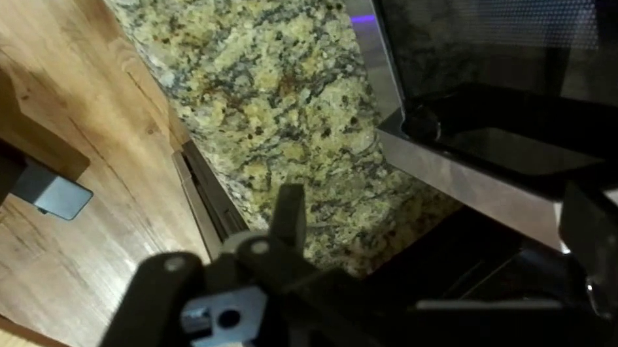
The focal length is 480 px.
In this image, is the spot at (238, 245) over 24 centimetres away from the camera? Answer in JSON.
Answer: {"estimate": false}
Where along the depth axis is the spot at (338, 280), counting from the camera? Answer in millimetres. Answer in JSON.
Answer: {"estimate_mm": 95}
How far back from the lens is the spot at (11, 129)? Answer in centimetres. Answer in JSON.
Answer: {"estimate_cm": 110.6}
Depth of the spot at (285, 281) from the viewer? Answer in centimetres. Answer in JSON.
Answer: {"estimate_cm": 10.3}
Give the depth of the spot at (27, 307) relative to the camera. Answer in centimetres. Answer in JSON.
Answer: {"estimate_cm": 122.6}
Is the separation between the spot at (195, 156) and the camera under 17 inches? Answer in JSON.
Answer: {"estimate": false}
